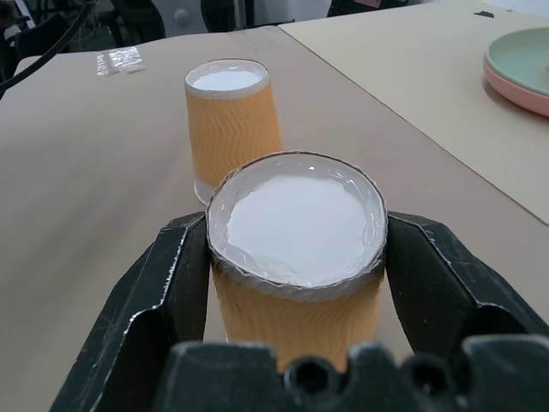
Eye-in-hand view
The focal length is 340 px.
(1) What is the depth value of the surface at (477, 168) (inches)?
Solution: 10.7
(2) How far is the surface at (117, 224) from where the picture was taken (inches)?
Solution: 9.3
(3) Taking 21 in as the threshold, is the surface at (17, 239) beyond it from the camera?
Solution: no
